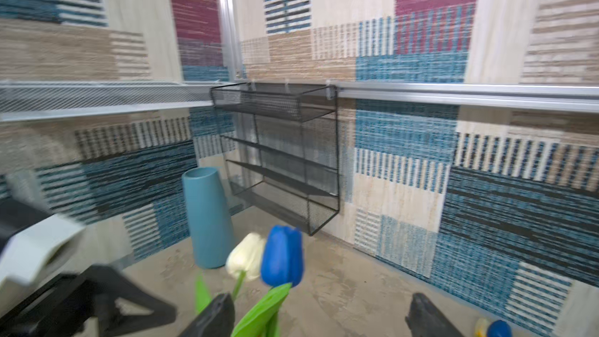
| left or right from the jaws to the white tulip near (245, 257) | left |
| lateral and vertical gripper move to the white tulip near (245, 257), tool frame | 7.2 cm left, then 8.6 cm down |
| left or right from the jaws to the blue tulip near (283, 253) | left |
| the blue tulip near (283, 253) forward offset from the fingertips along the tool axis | 7.2 cm |
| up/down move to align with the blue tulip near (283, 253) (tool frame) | 4.2 cm down |
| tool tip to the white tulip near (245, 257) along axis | 11.4 cm |
